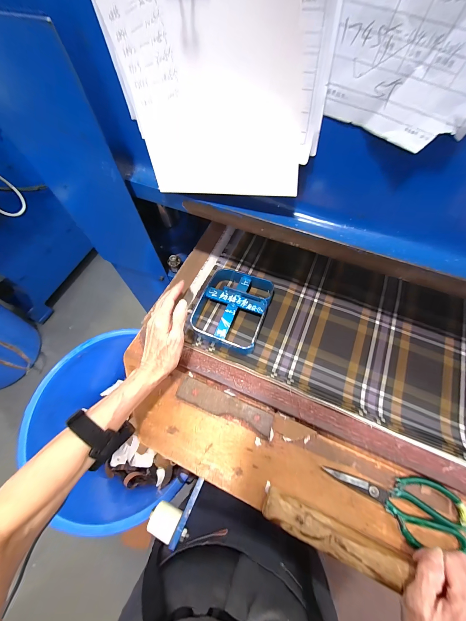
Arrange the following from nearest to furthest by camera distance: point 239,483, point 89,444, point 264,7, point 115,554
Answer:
point 264,7
point 89,444
point 239,483
point 115,554

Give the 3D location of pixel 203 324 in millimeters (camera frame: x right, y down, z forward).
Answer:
(-53, 25, 433)

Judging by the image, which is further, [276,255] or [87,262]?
[87,262]

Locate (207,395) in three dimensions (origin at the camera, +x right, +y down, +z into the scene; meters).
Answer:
(-0.040, 0.135, 0.389)

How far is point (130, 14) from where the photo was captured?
0.711ft

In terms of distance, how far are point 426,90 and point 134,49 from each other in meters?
0.262

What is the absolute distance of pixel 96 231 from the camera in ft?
4.663

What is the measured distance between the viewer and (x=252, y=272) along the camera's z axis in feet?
1.568

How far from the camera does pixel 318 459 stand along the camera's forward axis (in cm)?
35.8

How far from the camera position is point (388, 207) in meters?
0.627

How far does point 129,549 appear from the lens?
104.0 centimetres

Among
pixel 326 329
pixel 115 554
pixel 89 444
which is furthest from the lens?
pixel 115 554

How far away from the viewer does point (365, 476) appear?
0.345 meters

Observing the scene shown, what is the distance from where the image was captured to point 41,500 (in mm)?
248

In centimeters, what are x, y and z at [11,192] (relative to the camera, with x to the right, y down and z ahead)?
(-101.9, -54.3, 112.3)

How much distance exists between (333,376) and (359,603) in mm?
1101

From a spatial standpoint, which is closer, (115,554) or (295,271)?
(295,271)

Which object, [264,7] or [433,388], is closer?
[264,7]

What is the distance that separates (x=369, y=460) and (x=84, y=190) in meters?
1.623

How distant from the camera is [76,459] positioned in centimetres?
27.6

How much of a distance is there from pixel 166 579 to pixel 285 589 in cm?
16.7

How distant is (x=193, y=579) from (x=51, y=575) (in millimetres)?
1053

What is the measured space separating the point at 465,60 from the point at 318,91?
3.74 inches
